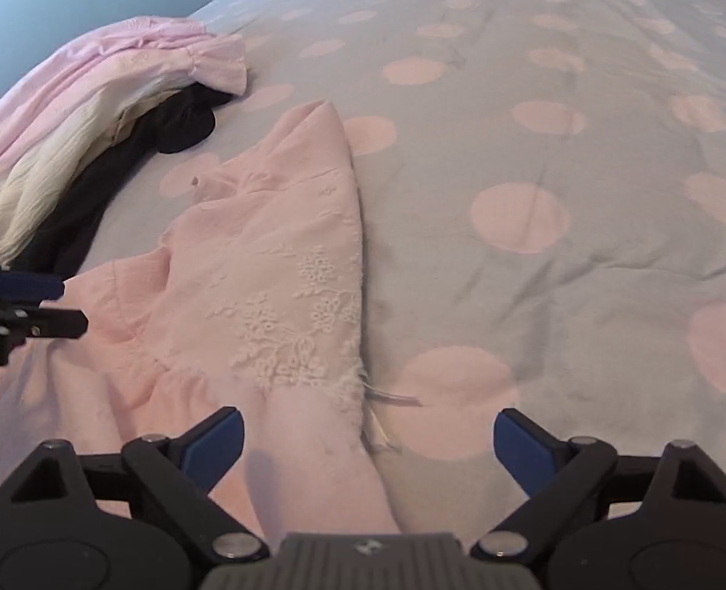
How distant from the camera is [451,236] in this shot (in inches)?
12.83

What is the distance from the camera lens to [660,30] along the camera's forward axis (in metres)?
0.51

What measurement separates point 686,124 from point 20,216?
0.72 metres

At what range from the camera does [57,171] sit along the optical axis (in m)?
0.41

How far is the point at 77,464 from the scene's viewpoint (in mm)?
72

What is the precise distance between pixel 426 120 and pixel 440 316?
235 mm

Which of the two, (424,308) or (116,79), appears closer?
(424,308)

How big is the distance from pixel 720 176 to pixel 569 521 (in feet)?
1.33

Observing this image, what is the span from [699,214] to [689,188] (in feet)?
0.11

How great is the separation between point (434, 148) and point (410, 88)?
0.13 m

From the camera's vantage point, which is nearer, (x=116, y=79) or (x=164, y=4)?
(x=116, y=79)

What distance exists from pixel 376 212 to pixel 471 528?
244 mm

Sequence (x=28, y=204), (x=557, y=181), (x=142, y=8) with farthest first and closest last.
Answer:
(x=142, y=8), (x=28, y=204), (x=557, y=181)

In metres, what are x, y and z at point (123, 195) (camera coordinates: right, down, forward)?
(-0.285, -0.119, 0.482)

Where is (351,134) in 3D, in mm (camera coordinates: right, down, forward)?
(-12, -160, 439)

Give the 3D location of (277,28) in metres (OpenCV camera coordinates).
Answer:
(-0.165, -0.512, 0.759)

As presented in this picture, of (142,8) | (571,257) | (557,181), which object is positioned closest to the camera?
(571,257)

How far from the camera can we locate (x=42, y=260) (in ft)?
1.30

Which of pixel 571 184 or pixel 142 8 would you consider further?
pixel 142 8

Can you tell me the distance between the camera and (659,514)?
5.6 centimetres

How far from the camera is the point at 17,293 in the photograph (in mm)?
266

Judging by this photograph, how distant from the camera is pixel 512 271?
0.970ft

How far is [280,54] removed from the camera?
649 mm
